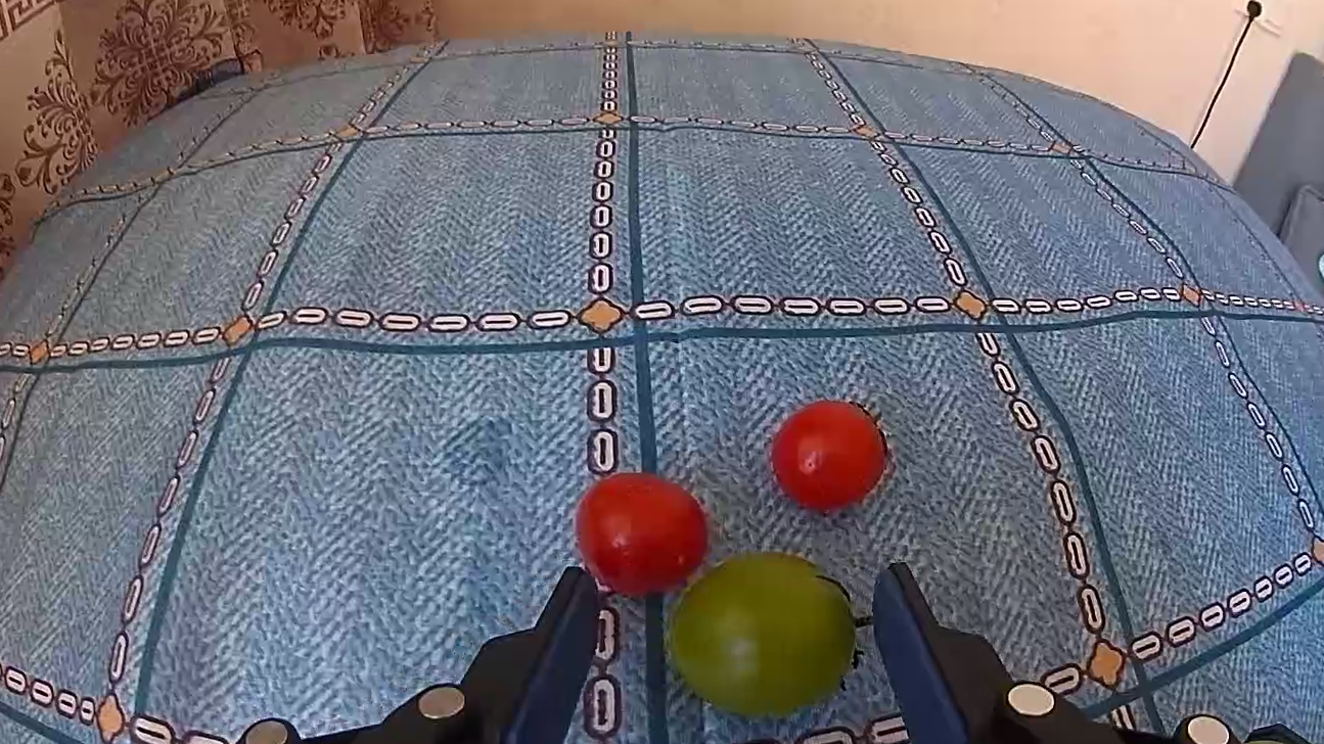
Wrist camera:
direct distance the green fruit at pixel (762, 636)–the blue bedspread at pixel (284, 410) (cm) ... 14.4
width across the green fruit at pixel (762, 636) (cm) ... 3.3
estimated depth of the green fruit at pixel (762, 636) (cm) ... 10.0
